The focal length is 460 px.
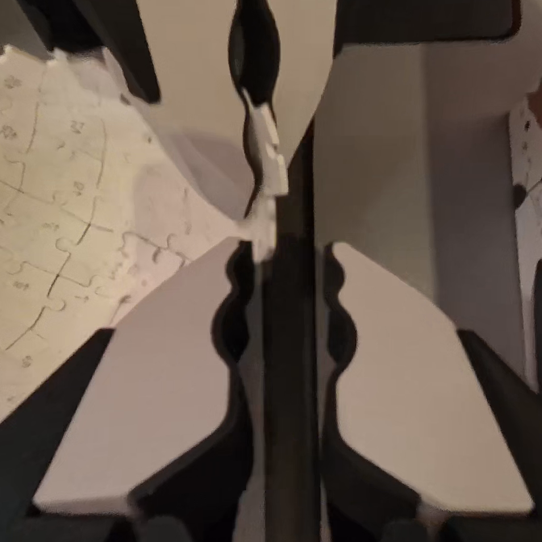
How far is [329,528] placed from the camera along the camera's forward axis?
18.2cm

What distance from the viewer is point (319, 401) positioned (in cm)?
19.2

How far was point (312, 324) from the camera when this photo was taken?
0.20 meters

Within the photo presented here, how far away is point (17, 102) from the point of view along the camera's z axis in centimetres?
16.3

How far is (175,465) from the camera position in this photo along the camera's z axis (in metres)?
0.07

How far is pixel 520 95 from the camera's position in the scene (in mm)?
203

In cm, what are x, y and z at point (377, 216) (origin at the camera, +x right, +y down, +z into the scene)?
(4.8, -2.3, 20.0)

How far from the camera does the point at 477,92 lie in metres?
0.20

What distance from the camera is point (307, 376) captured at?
0.19 metres

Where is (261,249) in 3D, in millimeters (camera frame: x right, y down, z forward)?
(-3, -6, 158)

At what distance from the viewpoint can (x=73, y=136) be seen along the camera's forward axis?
177mm

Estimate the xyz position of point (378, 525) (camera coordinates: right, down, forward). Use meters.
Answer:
(0.017, 0.040, 0.069)
